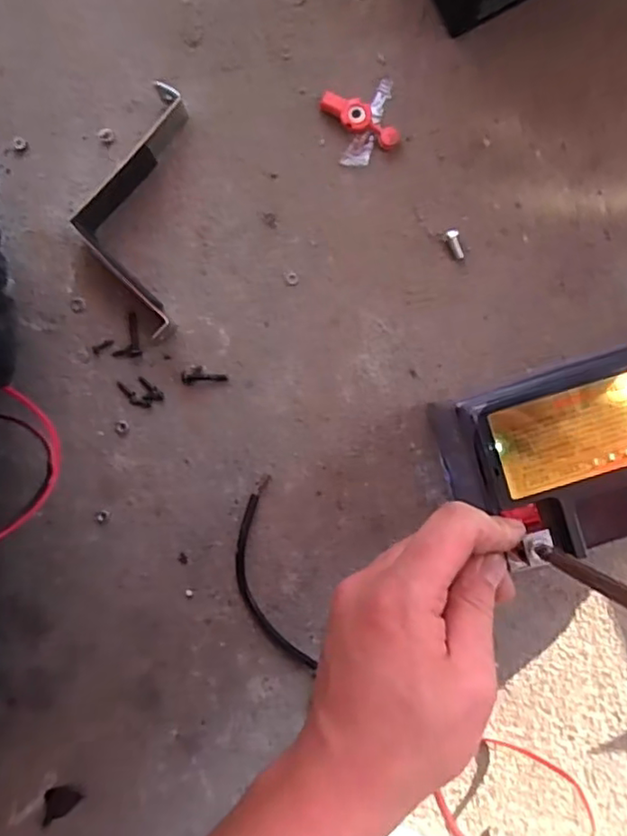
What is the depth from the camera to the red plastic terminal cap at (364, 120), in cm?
34.3
